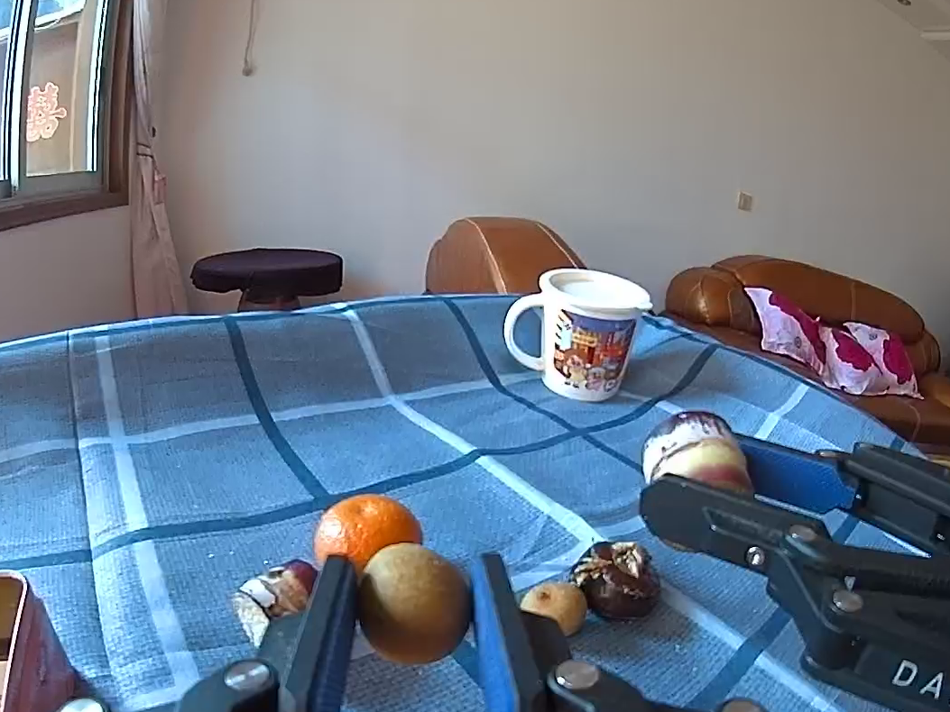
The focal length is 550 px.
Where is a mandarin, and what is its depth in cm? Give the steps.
Position in the image: (369, 531)
Edge pixels: (312, 551), (409, 509)
Apparent size = sqrt((409 - 312)^2 + (551 - 509)^2) = 106 px
Actual size: about 4.7 cm
Distance = focal length * actual size / apparent size = 550 * 4.7 / 106 = 24.4 cm
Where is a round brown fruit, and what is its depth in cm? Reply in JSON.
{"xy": [414, 603], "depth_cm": 11.2}
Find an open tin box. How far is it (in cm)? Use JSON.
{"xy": [23, 625], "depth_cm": 13.9}
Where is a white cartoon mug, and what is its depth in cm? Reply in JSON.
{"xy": [585, 346], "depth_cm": 44.4}
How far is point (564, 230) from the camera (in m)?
2.414
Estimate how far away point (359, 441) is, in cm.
37.1
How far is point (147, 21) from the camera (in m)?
1.554
